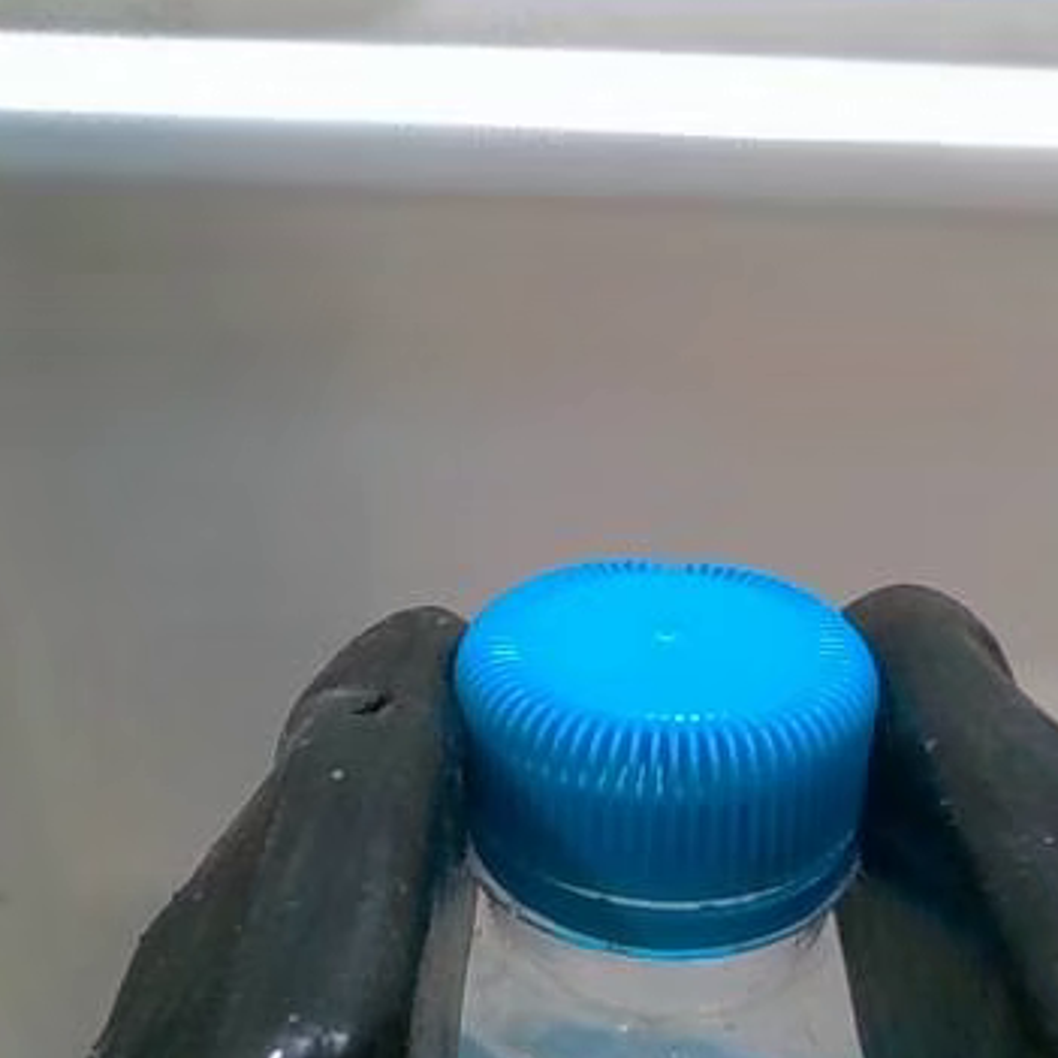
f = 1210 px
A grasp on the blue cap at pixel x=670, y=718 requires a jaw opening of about 1 in.
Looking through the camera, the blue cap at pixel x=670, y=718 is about 3 in away.
